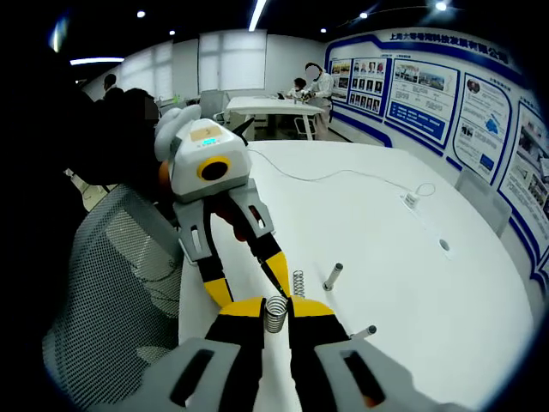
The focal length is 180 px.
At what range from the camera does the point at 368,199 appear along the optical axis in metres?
0.445

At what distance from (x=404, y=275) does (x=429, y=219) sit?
0.876 ft

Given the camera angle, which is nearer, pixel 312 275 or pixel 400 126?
pixel 312 275

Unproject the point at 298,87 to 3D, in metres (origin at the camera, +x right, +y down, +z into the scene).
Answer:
(0.388, -2.385, 2.828)

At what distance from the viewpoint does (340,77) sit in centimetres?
298.9

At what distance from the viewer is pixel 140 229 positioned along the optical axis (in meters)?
0.239

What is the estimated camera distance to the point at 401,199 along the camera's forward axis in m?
0.461

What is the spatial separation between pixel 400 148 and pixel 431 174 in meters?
1.851

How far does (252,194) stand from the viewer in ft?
0.613

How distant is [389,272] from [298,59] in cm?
498.7

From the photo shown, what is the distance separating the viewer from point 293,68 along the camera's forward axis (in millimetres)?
3462

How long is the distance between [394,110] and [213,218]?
2.898 meters

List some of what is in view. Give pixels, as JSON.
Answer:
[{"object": "blue wall panels", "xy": [425, 99]}]

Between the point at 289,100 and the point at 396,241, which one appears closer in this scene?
the point at 396,241

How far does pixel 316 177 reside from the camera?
0.517 metres

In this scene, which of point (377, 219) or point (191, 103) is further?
point (191, 103)

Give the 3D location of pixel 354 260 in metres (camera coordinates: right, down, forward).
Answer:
(0.138, 0.085, 0.296)

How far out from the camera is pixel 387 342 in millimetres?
176
